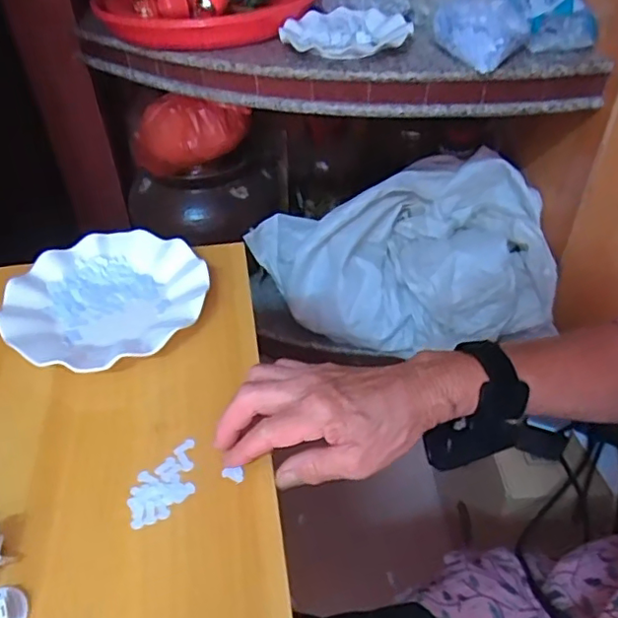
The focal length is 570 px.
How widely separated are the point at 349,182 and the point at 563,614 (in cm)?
104.5

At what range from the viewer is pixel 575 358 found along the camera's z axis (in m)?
0.41

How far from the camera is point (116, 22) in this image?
823 millimetres

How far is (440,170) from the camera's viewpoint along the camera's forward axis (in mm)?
1025

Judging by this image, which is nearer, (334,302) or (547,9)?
(547,9)

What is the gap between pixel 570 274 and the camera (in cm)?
91.5

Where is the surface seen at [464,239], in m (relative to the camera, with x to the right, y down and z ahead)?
(0.263, -0.118, 0.972)

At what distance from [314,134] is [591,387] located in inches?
35.51

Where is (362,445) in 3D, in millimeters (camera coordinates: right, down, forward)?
(34, 88, 372)

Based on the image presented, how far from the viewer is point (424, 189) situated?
1.02 m

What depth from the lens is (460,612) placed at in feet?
1.36

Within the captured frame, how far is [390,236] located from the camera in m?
1.07

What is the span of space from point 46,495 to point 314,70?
23.86 inches

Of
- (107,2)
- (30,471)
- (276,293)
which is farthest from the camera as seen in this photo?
(276,293)

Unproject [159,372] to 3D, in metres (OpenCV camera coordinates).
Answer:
(-0.137, 0.058, 0.520)

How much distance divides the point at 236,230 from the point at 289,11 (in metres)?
0.40

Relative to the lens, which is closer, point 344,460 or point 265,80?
point 344,460

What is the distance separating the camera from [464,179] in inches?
39.06

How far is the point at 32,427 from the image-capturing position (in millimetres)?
452

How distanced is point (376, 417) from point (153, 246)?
327mm

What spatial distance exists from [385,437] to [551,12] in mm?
653

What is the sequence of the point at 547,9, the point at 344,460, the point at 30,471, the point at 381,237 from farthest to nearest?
the point at 381,237 > the point at 547,9 > the point at 30,471 > the point at 344,460

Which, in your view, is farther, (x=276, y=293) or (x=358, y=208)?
(x=276, y=293)
